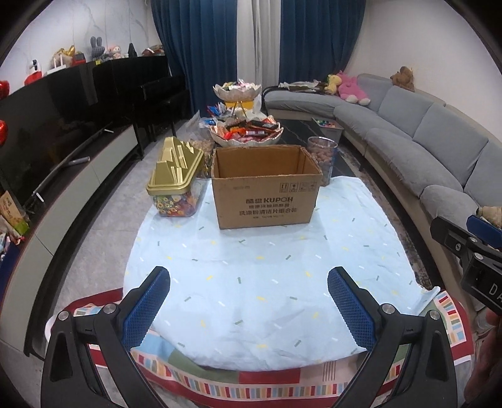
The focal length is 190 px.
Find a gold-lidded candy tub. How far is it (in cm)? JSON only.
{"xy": [176, 182], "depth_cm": 44.6}
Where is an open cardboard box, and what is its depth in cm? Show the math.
Pixel: (265, 191)
Opposite edges: (212, 189), (322, 183)
Size in pixels = √((322 − 212)² + (189 − 183)²) = 110 px
True size ≈ 23.4 cm
Depth = focal length × true size ÷ size in pixels = 190 × 23.4 ÷ 110 = 40.4 cm
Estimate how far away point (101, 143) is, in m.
1.164
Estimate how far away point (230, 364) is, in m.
0.256
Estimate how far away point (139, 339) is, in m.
0.065
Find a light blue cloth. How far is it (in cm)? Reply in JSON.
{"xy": [267, 276], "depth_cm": 38.3}
